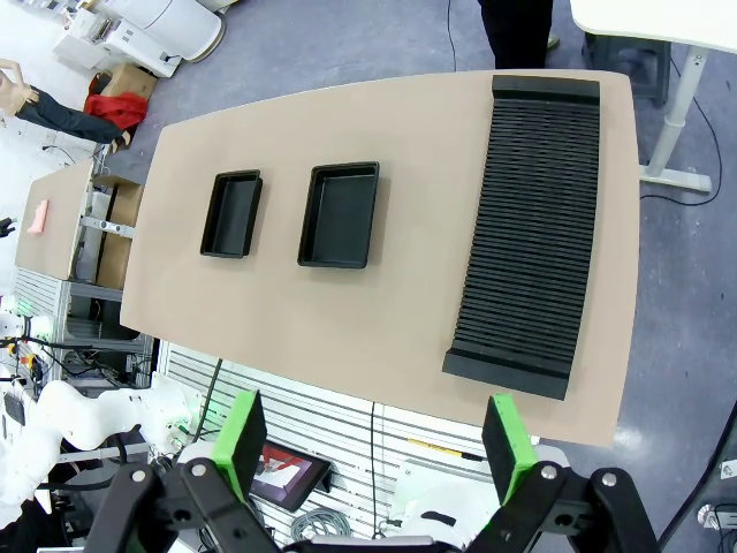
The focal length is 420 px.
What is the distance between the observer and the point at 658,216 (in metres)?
1.225

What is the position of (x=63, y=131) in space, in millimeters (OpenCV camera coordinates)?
(-2350, -1205, 2380)

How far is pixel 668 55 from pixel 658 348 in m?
1.040

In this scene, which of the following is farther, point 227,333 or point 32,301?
point 32,301

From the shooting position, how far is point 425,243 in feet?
2.172

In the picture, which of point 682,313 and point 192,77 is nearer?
point 682,313

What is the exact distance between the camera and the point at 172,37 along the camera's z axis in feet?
7.255

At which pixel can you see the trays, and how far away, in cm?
(232, 212), 87.0 cm

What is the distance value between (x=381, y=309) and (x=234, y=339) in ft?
1.109

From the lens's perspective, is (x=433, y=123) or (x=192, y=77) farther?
(x=192, y=77)

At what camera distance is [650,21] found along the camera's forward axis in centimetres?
51.2

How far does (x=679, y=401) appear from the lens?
1.115 meters

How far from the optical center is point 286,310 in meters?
0.767

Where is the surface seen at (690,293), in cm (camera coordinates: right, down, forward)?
(114.5, 1.8, 114.6)

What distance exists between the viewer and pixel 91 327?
7.187 ft

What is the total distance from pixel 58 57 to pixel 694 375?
4.610 meters

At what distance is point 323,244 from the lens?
0.748m

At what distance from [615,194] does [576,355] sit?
0.248 metres
